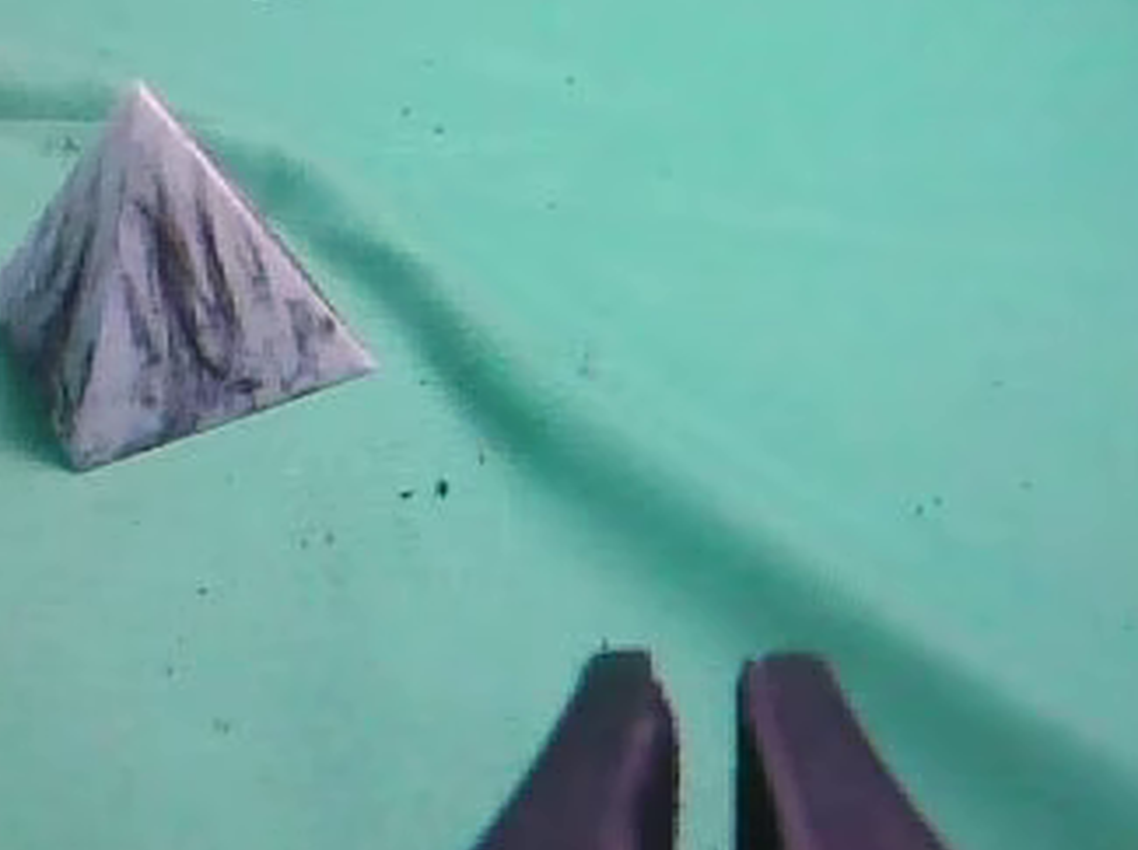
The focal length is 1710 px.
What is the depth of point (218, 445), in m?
0.317
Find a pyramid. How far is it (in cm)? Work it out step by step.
Pixel: (159, 285)
Opposite edges: (29, 394), (262, 220)
Apparent size = sqrt((262 - 29)^2 + (394 - 220)^2) = 291 px
Physical size: about 5.4 cm
Distance from the camera = focal length * physical size / apparent size = 1710 * 5.4 / 291 = 31.7 cm
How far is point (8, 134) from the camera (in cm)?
39.1
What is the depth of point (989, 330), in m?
0.352
